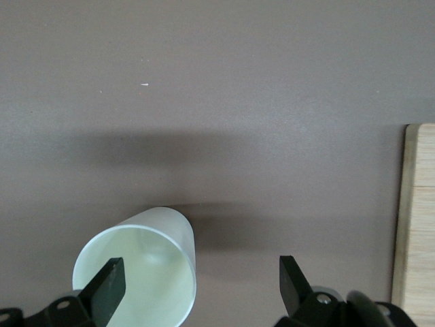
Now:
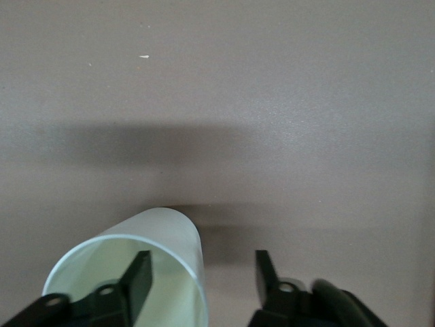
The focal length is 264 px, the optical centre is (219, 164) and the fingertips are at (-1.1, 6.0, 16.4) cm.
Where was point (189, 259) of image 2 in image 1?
[185, 248]
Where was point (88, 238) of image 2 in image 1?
[104, 229]
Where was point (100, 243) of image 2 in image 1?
[115, 232]
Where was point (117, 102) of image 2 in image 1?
[123, 121]
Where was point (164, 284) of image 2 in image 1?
[166, 268]
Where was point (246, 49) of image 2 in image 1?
[227, 77]
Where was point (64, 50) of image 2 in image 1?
[79, 80]
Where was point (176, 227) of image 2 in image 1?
[172, 220]
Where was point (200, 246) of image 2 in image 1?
[193, 239]
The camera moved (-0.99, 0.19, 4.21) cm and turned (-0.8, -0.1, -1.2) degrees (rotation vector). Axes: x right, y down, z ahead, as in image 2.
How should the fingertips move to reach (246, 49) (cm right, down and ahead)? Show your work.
In image 1: (227, 77)
Lens distortion: small
Without the rotation = (227, 77) rotated by (0.8, 0.1, 1.2) degrees = (229, 73)
Disparity in y = 73 - 49 = 24 px
Pixels from centre = 73 - 164 = -91 px
Depth = (focal length × move down - pixels from centre × move ahead) / disparity = (264 × 0.19 - (-91) × 4.21) / 24 = (50.16 - (-383.11)) / 24 = 433.27 / 24 = 18.1 cm
Right of the camera = (x - centre x) × depth / focal length = (246 - 219) × 18.1 / 264 = 1.9 cm
Down from the camera = (y - centre y) × depth / focal length = (49 - 164) × 18.1 / 264 = -7.9 cm
Offset = (right, down, depth) - fingertips = (1.9, -7.9, 18.1) - (-1.1, 6.0, 16.4) = (3.0, -13.9, 1.7) cm
Between the fingers? no
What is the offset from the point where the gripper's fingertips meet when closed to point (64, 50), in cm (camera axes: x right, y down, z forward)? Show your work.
In image 1: (79, 80)
Lens distortion: small
Without the rotation = (79, 80) rotated by (0.8, 0.1, 1.2) degrees = (81, 73)
Disparity in y = 73 - 50 = 23 px
Pixels from centre = 73 - 164 = -91 px
Depth = (focal length × move down - pixels from centre × move ahead) / disparity = (264 × 0.19 - (-91) × 4.21) / 23 = (50.16 - (-383.11)) / 23 = 433.27 / 23 = 18.8 cm
Right of the camera ≈ -11.2 cm
Down from the camera ≈ -8.2 cm
Offset = (right, down, depth) - fingertips = (-11.2, -8.2, 18.8) - (-1.1, 6.0, 16.4) = (-10.1, -14.2, 2.4) cm
Between the fingers? no
